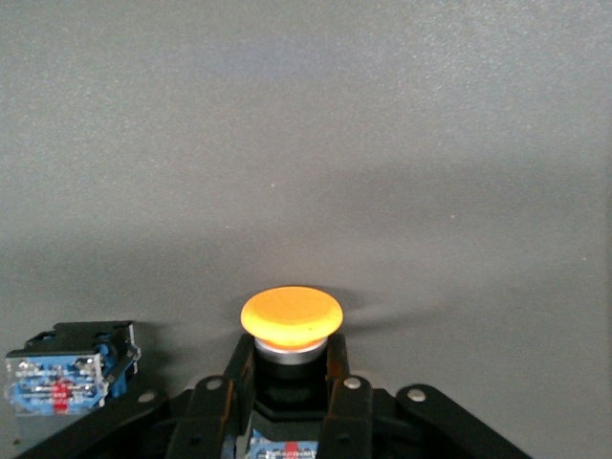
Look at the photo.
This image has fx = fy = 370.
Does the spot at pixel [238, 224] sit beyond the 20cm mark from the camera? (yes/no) No
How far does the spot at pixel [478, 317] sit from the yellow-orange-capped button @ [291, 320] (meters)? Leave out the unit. 0.091
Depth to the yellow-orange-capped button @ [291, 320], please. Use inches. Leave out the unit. 5.5
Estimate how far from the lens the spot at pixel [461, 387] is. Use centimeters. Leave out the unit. 17.7
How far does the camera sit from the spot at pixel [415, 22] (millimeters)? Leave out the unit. 143
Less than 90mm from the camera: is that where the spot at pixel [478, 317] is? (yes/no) No
